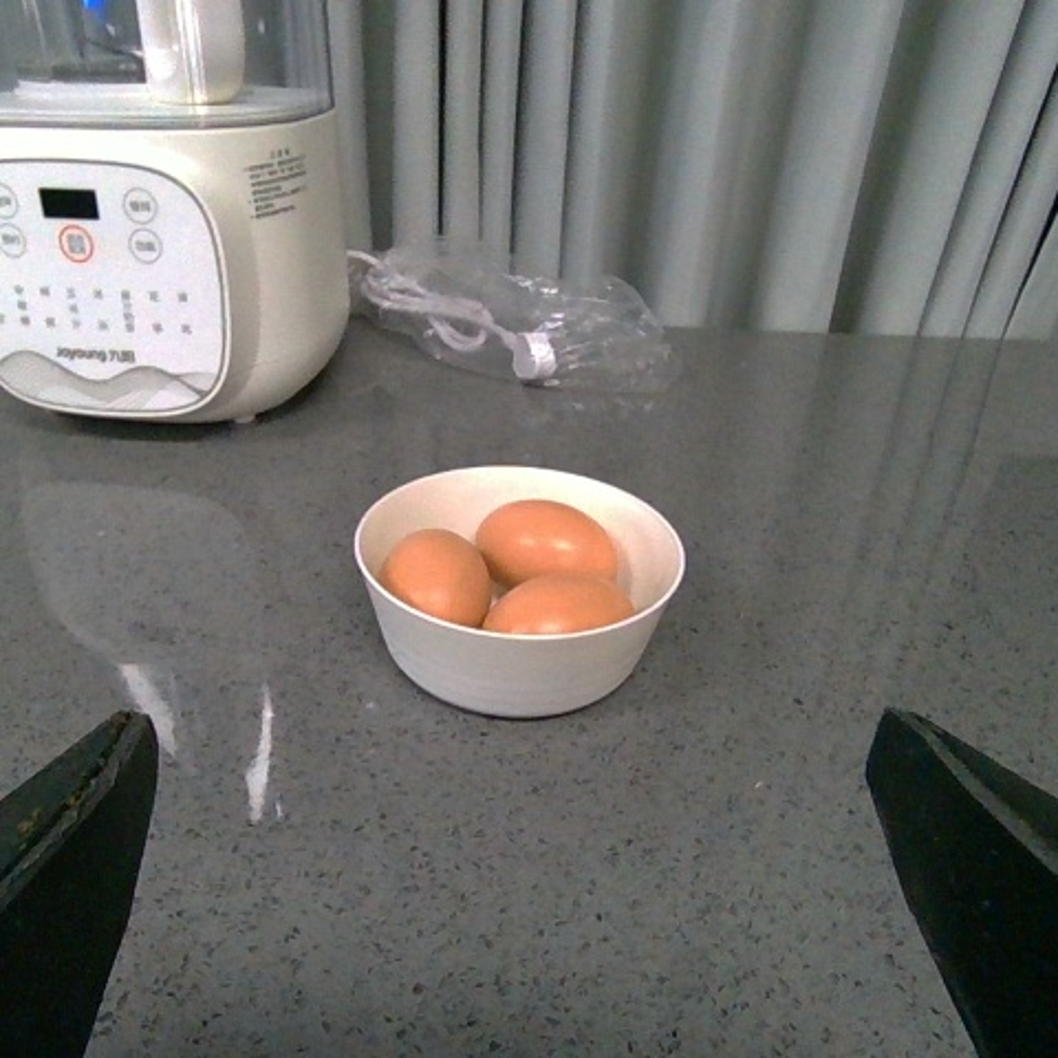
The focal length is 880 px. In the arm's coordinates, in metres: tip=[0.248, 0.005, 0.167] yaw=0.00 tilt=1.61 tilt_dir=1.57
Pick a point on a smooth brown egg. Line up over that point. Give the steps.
Smooth brown egg: pixel (552, 605)
Spot straight below the gripper: below the image
Gap right in the image ≈ 0.033 m
Gap up in the image ≈ 0.170 m
Image right, in the arm's axes = (cos(yaw), sin(yaw)) = (cos(0.00), sin(0.00)) = (1.000, 0.000)
Image up, in the arm's axes = (-sin(yaw), cos(yaw)) = (0.000, 1.000)
Move = gap right × image right + gap up × image up = 0.033 × (1.000, 0.000) + 0.170 × (0.000, 1.000) = (0.033, 0.170) m
New position = tip + move = (0.248, 0.005) + (0.033, 0.170) = (0.281, 0.175) m
Distance to move = √(0.033² + 0.170²) = 0.173 m
Lined up before the move (within 0.02 m)? 0.173 ≥ 0.02, so no
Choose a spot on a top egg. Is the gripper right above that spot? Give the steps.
Top egg: pixel (527, 538)
Spot straight below the gripper: below the image
Gap right in the image ≈ 0.030 m
Gap up in the image ≈ 0.223 m
Image right, in the arm's axes = (cos(yaw), sin(yaw)) = (cos(0.00), sin(0.00)) = (1.000, 0.000)
Image up, in the arm's axes = (-sin(yaw), cos(yaw)) = (0.000, 1.000)
Move = gap right × image right + gap up × image up = 0.030 × (1.000, 0.000) + 0.223 × (0.000, 1.000) = (0.030, 0.223) m
New position = tip + move = (0.248, 0.005) + (0.030, 0.223) = (0.278, 0.228) m
Distance to move = √(0.030² + 0.223²) = 0.225 m
Lined up (within 0.02 m)? 0.225 ≥ 0.02, so no
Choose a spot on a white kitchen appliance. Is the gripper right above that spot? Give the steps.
White kitchen appliance: pixel (146, 236)
Spot straight below the gripper: below the image
Gap right in the image ≈ -0.146 m
Gap up in the image ≈ 0.373 m
Image right, in the arm's axes = (cos(yaw), sin(yaw)) = (cos(0.00), sin(0.00)) = (1.000, 0.000)
Image up, in the arm's axes = (-sin(yaw), cos(yaw)) = (0.000, 1.000)
Move = gap right × image right + gap up × image up = -0.146 × (1.000, 0.000) + 0.373 × (0.000, 1.000) = (-0.146, 0.373) m
New position = tip + move = (0.248, 0.005) + (-0.146, 0.373) = (0.102, 0.378) m
Distance to move = √((-0.146)² + 0.373²) = 0.401 m
Lined up (within 0.02 m)? 0.401 ≥ 0.02, so no
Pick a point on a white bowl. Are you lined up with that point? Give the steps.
White bowl: pixel (494, 673)
Spot straight below the gripper: below the image
Gap right in the image ≈ 0.013 m
Gap up in the image ≈ 0.155 m
Image right, in the arm's axes = (cos(yaw), sin(yaw)) = (cos(0.00), sin(0.00)) = (1.000, 0.000)
Image up, in the arm's axes = (-sin(yaw), cos(yaw)) = (0.000, 1.000)
Move = gap right × image right + gap up × image up = 0.013 × (1.000, 0.000) + 0.155 × (0.000, 1.000) = (0.013, 0.155) m
New position = tip + move = (0.248, 0.005) + (0.013, 0.155) = (0.261, 0.160) m
Distance to move = √(0.013² + 0.155²) = 0.156 m
Lined up (within 0.02 m)? 0.156 ≥ 0.02, so no
